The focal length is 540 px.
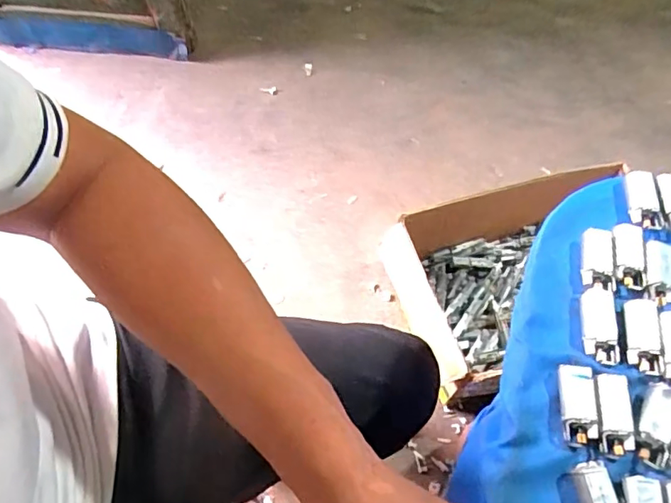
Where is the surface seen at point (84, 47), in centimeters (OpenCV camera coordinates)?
(-64.8, -52.7, 137.9)

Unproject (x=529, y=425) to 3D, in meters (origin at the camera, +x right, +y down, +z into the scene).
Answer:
(0.116, 0.104, 0.322)

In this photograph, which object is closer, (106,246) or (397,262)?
(106,246)

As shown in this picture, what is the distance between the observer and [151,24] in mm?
1298

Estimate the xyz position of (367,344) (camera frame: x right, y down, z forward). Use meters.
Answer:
(0.031, 0.090, 0.519)

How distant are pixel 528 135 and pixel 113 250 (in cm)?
123.1

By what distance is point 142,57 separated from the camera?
133.1cm

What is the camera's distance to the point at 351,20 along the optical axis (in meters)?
1.488

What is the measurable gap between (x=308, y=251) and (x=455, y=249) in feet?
0.987

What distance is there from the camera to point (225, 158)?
1.246 meters

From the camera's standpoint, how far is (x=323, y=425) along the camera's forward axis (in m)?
0.272

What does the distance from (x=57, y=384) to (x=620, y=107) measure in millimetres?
1333

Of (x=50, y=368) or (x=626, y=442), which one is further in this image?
(x=50, y=368)

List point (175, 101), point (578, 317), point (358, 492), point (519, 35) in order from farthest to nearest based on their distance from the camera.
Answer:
point (519, 35) > point (175, 101) > point (578, 317) > point (358, 492)

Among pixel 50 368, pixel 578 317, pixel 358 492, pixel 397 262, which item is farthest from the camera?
pixel 397 262

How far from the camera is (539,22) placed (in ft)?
4.852

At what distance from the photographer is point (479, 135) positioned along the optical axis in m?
1.306

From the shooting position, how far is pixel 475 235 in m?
1.047

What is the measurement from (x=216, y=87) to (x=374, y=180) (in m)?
0.457

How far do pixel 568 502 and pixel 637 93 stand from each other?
4.081 ft

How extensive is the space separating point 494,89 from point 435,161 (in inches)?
12.52

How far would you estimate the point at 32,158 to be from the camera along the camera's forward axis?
0.856 feet

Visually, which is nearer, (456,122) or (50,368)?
(50,368)
